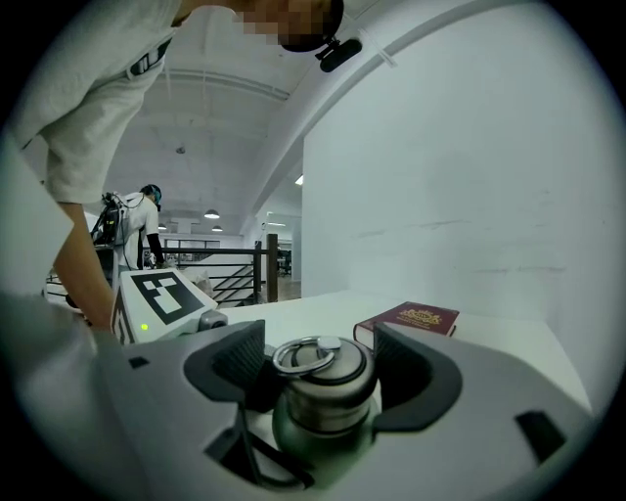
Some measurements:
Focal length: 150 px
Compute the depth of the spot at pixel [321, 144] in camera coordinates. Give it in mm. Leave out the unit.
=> 1033
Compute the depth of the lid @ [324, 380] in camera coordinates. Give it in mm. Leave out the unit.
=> 54
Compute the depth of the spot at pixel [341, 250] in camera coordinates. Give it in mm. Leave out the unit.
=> 834
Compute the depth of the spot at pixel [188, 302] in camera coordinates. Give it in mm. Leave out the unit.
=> 105
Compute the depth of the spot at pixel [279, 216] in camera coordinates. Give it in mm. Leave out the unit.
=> 5181
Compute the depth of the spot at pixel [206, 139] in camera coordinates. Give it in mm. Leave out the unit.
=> 2420
